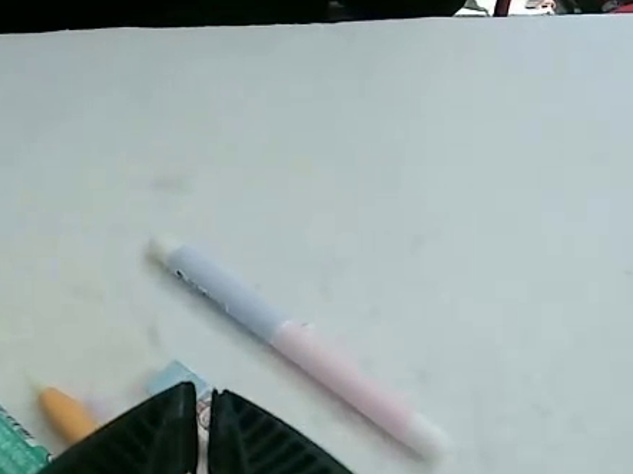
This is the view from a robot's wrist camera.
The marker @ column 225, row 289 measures 1.4 cm across.
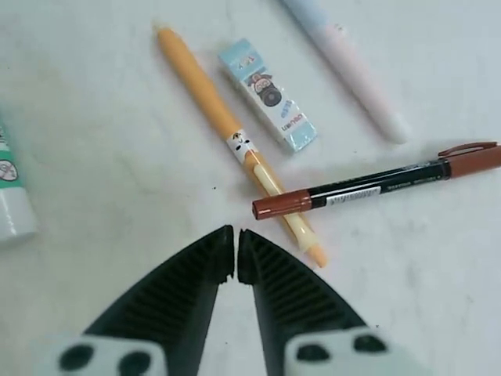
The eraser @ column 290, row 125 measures 1.7 cm across.
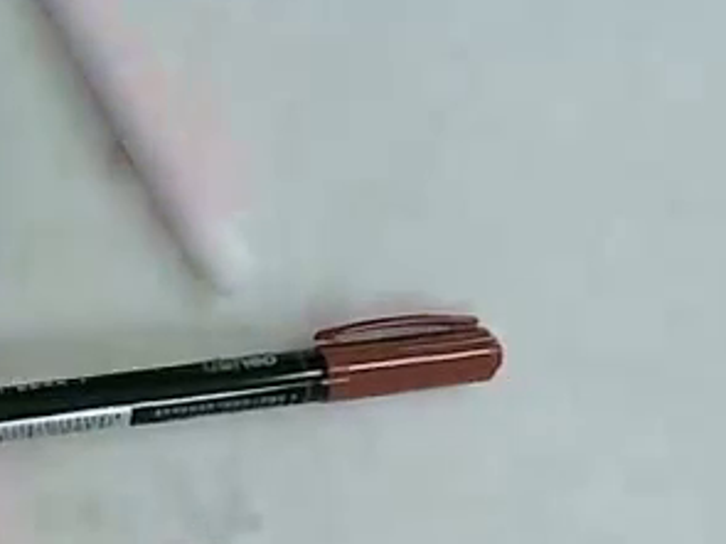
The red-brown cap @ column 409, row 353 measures 1.6 cm across.
